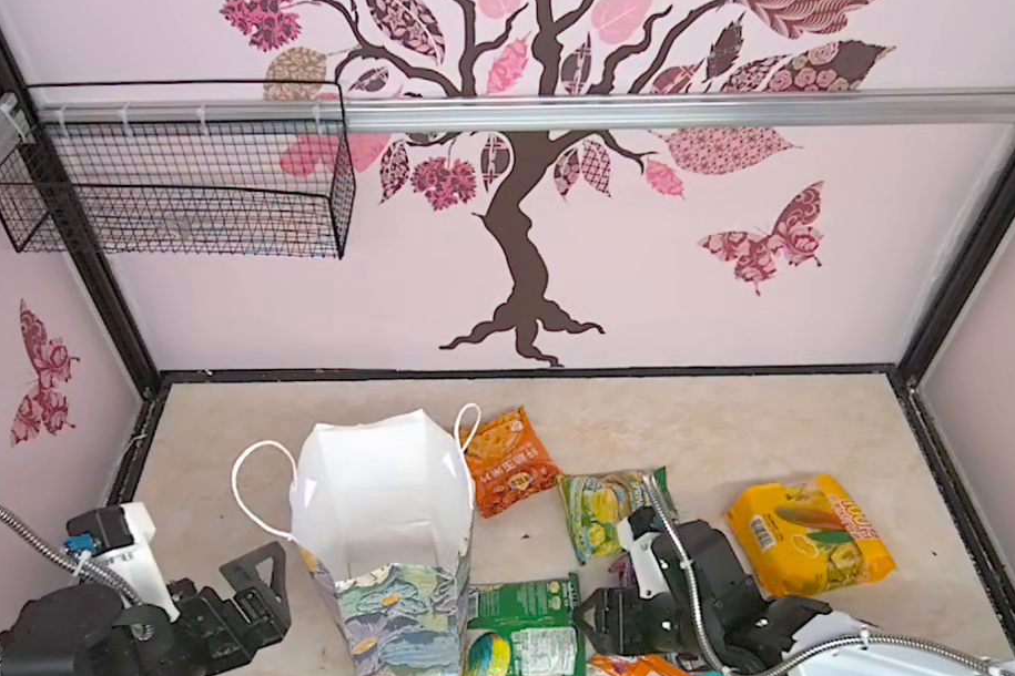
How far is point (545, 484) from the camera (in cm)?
108.4
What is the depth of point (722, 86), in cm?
95.1
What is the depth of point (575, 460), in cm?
112.9
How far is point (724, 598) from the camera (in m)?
0.689
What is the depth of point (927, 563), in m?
1.028
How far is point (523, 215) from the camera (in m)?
1.084
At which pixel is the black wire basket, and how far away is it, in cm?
(234, 187), 81.4 cm
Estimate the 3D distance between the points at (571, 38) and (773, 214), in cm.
38.9
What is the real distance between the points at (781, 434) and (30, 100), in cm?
104.0
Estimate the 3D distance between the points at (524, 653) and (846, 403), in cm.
64.9
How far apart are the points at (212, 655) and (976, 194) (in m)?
1.091
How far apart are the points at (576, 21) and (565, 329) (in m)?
0.448
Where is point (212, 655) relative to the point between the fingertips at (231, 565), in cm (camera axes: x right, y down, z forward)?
1.5, 5.2, -8.7
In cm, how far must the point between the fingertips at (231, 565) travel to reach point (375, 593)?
13.1
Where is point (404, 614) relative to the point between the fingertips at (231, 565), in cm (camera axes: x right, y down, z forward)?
13.1, 6.3, 10.8
